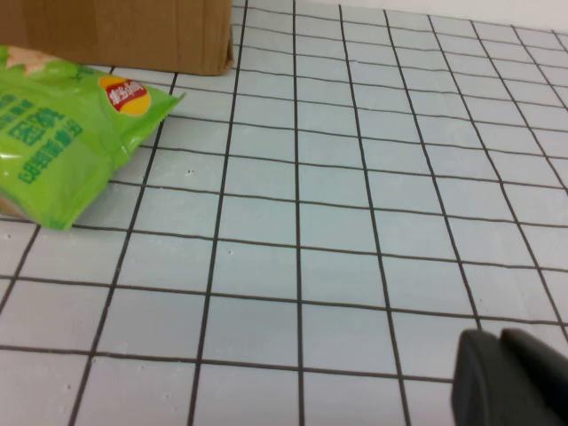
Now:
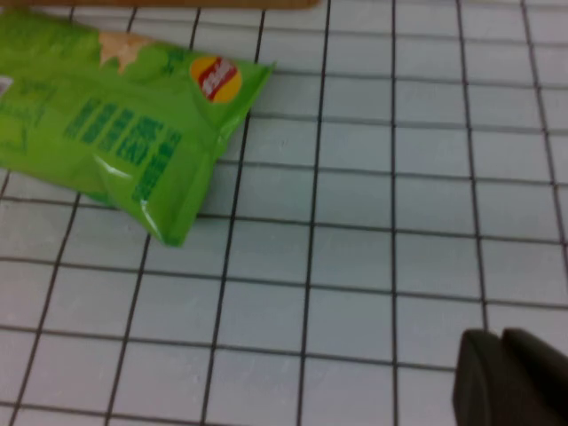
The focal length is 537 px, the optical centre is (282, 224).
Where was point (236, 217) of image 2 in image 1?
[134, 230]
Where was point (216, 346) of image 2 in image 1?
[96, 353]
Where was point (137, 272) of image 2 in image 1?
[10, 278]
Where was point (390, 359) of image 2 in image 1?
[295, 366]
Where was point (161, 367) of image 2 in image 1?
[25, 374]
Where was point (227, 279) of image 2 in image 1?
[117, 286]
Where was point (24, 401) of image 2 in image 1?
out of view
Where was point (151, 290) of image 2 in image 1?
[25, 294]
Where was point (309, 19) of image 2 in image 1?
[218, 83]
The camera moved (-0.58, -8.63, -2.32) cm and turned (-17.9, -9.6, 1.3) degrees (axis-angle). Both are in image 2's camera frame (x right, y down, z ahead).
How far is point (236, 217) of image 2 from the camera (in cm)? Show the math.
In image 1: (134, 230)
Lens distortion: small
With the camera's turn undone = (134, 230) rotated by (17.9, 9.6, -1.3) degrees = (222, 62)
Parallax in y = 62 - 217 = -155 px
Pixels from centre = 62 - 224 = -162 px
Depth = (focal length * move down - pixels from centre * move ahead) / parallax = (537 * (-8.63) - (-162) * (-2.32)) / (-155) = (-4634.31 - 375.84) / (-155) = -5010.15 / (-155) = 32.3 cm
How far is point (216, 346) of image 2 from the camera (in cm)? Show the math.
In image 1: (96, 353)
Lens distortion: small
With the camera's turn undone = (96, 353) rotated by (17.9, 9.6, -1.3) degrees = (197, 184)
Parallax in y = 184 - 346 = -162 px
Pixels from centre = 184 - 224 = -40 px
Depth = (focal length * move down - pixels from centre * move ahead) / parallax = (537 * (-8.63) - (-40) * (-2.32)) / (-162) = (-4634.31 - 92.8) / (-162) = -4727.11 / (-162) = 29.2 cm
